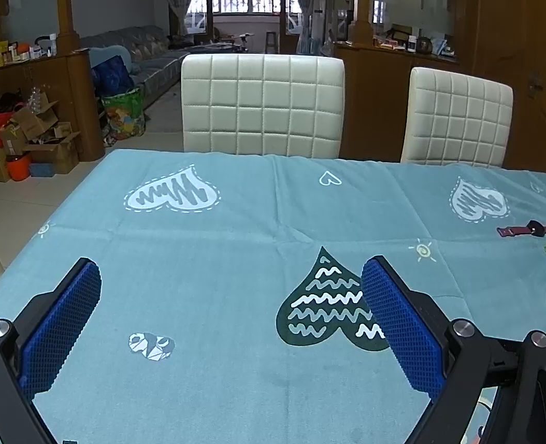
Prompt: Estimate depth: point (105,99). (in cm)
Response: 225.1 cm

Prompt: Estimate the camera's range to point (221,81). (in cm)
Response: 69.1 cm

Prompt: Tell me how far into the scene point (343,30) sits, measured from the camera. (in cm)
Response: 402.5 cm

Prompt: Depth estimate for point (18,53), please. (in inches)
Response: 65.2 in

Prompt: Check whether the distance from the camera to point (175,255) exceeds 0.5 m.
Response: No

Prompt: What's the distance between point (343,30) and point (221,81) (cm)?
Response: 430.7 cm

